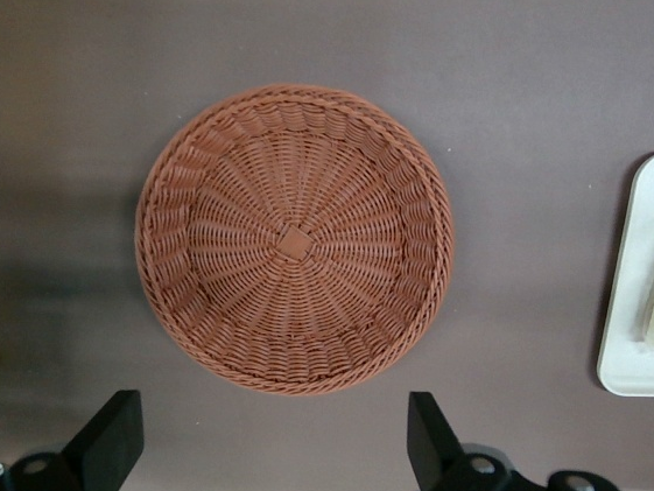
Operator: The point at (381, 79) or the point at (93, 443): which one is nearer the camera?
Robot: The point at (93, 443)
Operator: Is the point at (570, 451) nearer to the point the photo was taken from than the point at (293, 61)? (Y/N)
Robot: N
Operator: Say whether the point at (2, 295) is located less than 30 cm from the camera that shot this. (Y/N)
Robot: N
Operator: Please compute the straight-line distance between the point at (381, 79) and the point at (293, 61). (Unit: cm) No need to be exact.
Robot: 9 cm
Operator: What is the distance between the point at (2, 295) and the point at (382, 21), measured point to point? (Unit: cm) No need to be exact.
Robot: 49 cm
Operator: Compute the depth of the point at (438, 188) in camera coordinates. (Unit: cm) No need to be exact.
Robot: 40 cm
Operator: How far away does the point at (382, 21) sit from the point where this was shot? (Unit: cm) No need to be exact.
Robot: 43 cm
